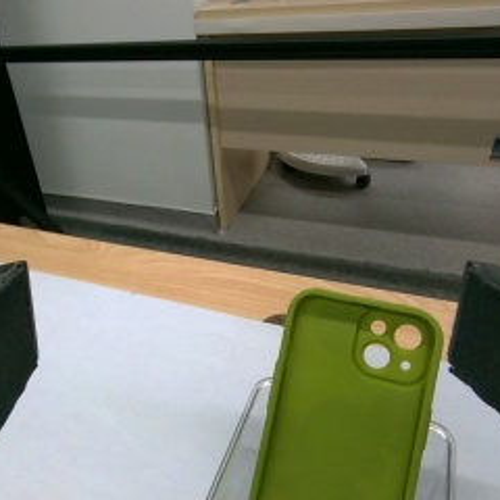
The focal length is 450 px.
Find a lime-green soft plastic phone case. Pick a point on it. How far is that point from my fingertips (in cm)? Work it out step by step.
Where the fingertips would meet: at (236, 275), depth: about 11.2 cm
Lime-green soft plastic phone case: at (359, 355), depth: about 23.3 cm
Ahead = object depth - fingertip depth = 23.3 - 11.2 = 12.1 cm
Right of the fingertips: about 7.3 cm
Down from the fingertips: about 4.8 cm
Straight-line distance = sqrt(ahead^2 + right^2 + down^2) = sqrt(12.1^2 + 7.3^2 + 4.8^2) = 14.9 cm
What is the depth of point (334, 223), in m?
1.66
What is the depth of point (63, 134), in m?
1.70
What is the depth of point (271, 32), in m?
1.18
